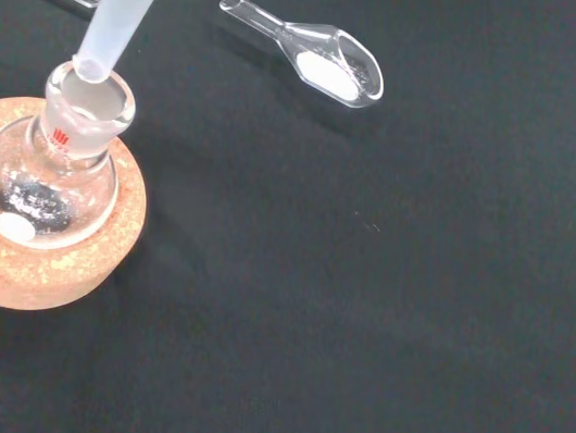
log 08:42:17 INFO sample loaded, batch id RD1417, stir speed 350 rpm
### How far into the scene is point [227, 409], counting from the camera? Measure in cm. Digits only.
28.0

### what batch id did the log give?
the batch id in the log is RD1417.

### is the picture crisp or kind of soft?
a bit soft and grainy

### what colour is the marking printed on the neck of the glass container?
the marking on the neck is red.

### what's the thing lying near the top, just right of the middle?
it's a clear glass scoop-shaped piece with a narrow neck and something white in it.

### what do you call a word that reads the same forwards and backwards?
a palindrome

